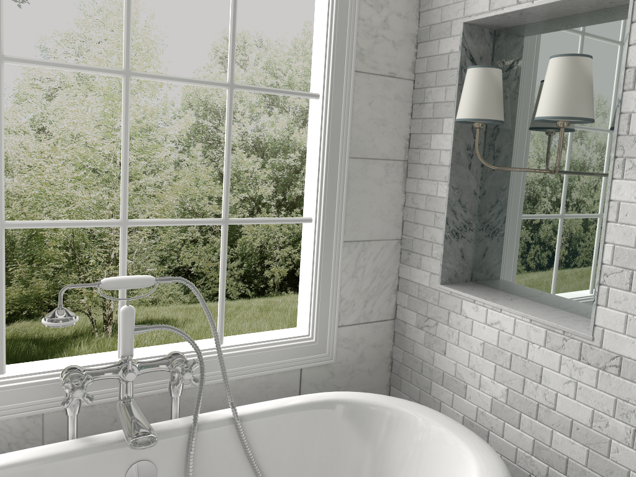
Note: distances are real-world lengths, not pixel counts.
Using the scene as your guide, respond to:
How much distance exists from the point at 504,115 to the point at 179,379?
1626 millimetres

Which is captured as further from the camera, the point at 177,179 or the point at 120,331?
the point at 177,179

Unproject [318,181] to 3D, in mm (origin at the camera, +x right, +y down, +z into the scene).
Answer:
(4, -144, 2312)

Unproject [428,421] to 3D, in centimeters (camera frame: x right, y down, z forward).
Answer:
(40, 75, 200)

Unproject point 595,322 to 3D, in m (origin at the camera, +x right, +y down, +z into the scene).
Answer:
(0.89, 0.34, 1.75)

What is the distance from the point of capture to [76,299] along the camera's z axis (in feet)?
22.0

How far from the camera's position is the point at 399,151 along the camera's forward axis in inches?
98.5

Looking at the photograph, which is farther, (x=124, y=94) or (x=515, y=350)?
(x=515, y=350)

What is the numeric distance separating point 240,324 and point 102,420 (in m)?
6.00

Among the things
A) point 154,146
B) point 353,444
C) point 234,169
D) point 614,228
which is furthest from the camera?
point 234,169

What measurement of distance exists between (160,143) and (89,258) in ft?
5.46

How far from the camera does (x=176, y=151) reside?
23.3 ft

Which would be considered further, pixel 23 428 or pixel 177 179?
pixel 177 179

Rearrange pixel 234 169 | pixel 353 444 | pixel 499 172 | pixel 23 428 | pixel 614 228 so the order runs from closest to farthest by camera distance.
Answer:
pixel 614 228, pixel 23 428, pixel 353 444, pixel 499 172, pixel 234 169

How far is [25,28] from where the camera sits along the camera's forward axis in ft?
19.9

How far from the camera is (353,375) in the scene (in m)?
2.54

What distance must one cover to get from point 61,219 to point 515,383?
19.3 feet

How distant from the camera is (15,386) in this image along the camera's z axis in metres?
1.81

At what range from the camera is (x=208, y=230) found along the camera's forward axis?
747cm

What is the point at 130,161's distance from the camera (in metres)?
6.82

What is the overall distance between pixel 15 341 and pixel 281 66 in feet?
15.8

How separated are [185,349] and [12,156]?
5119 mm

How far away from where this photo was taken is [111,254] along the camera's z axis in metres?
6.86
